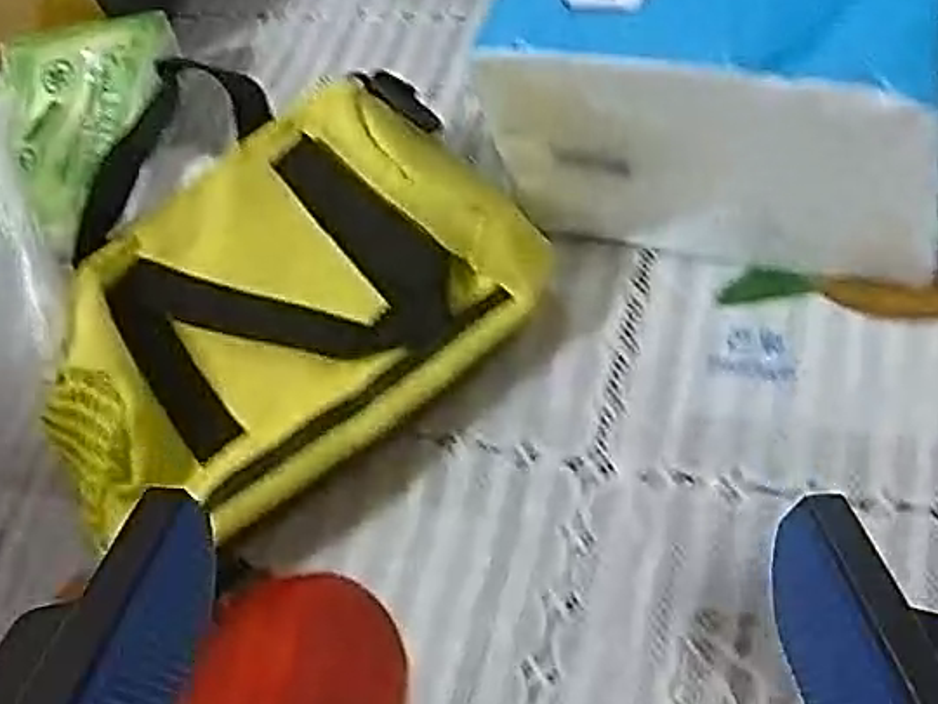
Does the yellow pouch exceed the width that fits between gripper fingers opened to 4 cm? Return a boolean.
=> true
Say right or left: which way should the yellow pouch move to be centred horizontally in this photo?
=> right
